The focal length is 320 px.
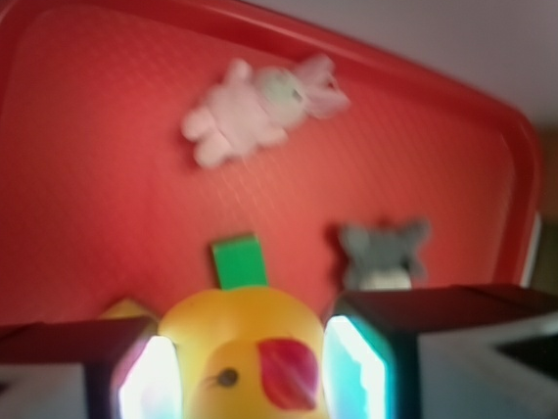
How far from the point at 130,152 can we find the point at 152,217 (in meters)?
0.040

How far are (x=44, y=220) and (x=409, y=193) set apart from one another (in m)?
0.237

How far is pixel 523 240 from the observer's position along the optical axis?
0.855 ft

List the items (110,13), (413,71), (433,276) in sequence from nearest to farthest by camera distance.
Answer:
(110,13), (413,71), (433,276)

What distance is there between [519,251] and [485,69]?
0.147 m

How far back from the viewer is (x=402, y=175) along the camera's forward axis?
23.2 centimetres

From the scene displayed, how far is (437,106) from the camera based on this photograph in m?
0.231

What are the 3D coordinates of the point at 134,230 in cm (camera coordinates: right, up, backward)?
(-8.5, -1.3, -18.4)

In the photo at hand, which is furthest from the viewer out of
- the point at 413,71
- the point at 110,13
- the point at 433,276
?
the point at 433,276

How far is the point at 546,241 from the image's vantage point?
0.949 ft

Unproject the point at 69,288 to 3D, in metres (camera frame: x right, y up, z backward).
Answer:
(-0.124, -0.047, -0.178)

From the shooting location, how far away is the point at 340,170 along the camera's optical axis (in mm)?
217

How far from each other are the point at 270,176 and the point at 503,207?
0.200 m

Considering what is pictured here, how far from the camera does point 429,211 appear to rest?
244 mm

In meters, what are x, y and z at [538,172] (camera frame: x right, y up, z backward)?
(0.210, 0.029, -0.259)

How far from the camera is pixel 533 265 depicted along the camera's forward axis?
0.295 meters

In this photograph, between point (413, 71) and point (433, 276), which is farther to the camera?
point (433, 276)

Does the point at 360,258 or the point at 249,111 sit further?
the point at 360,258

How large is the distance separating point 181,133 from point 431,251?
0.199 metres

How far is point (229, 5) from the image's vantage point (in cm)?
17.1

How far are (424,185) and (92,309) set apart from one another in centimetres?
23.8

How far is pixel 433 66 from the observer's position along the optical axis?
8.35 inches

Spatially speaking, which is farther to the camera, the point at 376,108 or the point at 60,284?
the point at 376,108
